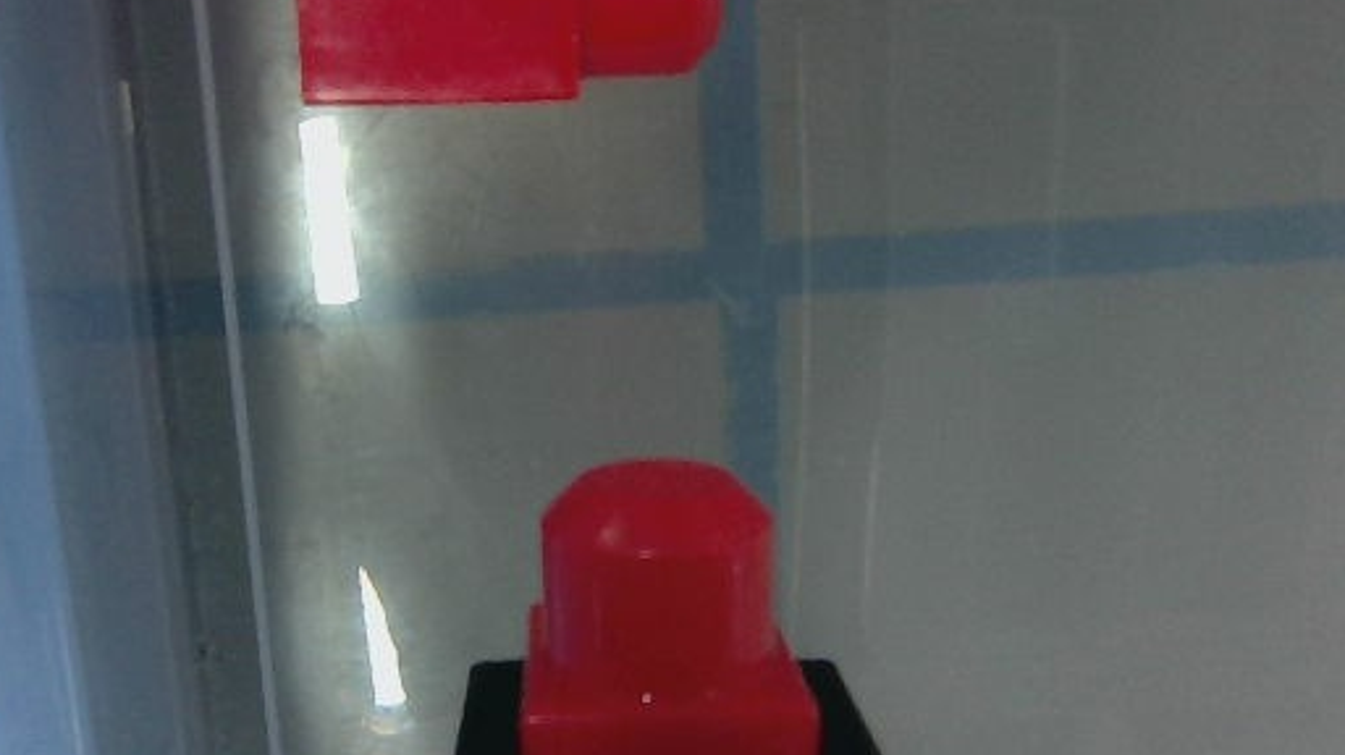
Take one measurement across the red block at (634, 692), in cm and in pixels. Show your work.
Physical span ≈ 3.0 cm
Endpoints: (525, 692), (808, 692)
Span in pixels = 808 − 525 = 283 px
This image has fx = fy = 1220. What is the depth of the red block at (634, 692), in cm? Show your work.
Distance from the camera = focal length × physical span ÷ span in pixels = 1220 × 3.0 ÷ 283 = 12.9 cm
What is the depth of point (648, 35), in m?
0.169
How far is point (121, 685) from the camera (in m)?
0.197
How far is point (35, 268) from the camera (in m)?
0.170
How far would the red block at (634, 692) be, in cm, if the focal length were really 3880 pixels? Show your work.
Distance from the camera = focal length × physical span ÷ span in pixels = 3880 × 3.0 ÷ 283 = 41.1 cm
